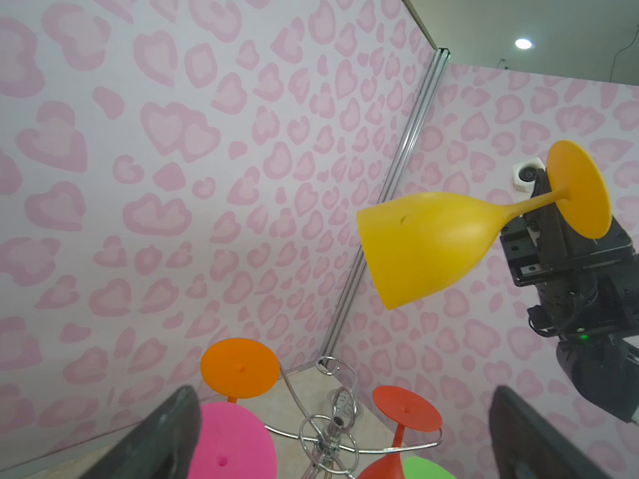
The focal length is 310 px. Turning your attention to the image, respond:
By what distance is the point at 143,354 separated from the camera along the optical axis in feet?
1.927

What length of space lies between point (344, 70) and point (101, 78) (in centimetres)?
45.3

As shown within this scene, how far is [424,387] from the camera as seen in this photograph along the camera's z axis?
2.782 ft

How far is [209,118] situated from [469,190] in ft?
2.136

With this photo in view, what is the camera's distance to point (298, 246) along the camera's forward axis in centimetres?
77.5

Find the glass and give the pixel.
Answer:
[428,245]

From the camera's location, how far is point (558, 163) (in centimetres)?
23.3

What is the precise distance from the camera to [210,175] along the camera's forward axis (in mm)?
554

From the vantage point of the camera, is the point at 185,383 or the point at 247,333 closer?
the point at 185,383

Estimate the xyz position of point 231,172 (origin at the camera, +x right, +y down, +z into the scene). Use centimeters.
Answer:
(-15.9, -11.5, 57.8)

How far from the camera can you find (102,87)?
409 mm

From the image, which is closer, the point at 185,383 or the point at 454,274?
the point at 454,274

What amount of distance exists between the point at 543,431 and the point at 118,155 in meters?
0.524

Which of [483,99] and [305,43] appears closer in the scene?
[305,43]

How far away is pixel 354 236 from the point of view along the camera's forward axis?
0.919 meters

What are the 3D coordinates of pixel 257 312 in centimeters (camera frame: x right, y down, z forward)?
(-14.4, 15.8, 75.6)

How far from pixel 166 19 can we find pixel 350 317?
832 millimetres

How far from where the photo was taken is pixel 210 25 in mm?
467
